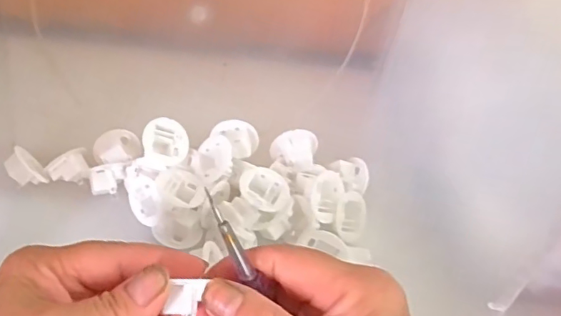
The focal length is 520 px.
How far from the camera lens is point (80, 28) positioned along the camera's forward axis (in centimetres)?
30.0

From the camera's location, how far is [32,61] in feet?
0.99

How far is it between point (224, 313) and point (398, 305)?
0.07 m

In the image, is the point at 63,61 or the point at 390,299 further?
the point at 63,61

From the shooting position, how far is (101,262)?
21.9 centimetres

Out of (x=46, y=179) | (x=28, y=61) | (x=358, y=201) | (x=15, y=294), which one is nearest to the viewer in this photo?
(x=15, y=294)

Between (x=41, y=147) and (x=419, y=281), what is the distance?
0.27m

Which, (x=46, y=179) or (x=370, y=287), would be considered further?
(x=46, y=179)

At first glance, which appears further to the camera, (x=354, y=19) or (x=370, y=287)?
(x=354, y=19)

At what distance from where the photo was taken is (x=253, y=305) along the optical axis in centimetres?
21.4

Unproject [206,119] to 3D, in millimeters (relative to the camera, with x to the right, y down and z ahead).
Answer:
(-52, -27, 353)

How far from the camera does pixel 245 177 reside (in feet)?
1.13

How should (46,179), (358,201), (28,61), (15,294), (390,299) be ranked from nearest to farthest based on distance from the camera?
(15,294), (390,299), (28,61), (46,179), (358,201)

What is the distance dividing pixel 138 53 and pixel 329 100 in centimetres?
13.2

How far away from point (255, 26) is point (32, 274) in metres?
0.20

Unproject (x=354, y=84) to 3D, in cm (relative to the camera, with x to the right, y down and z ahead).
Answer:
(4.5, -4.8, 35.8)

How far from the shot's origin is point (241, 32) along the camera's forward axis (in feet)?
1.05

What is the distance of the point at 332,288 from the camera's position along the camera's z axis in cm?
22.6

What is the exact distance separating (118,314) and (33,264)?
0.04 metres

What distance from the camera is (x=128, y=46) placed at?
317 millimetres

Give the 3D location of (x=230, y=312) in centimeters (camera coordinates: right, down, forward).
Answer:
(-2.2, 6.3, 21.6)

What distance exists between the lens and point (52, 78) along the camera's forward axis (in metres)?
0.32

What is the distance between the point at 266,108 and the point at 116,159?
0.350 ft
